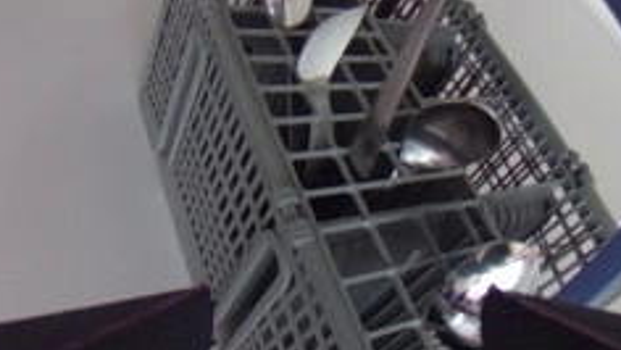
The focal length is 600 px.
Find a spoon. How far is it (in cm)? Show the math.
Pixel: (503, 264)
Endpoints: (446, 330), (526, 243)
Size in pixels = √((526 - 446)² + (330 - 243)²) = 118 px
Real size ≈ 3.5 cm
Distance from the camera = focal length × real size / size in pixels = 600 × 3.5 / 118 = 17.8 cm
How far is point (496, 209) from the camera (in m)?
0.237
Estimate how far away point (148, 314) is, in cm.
8.7
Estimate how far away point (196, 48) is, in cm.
24.4
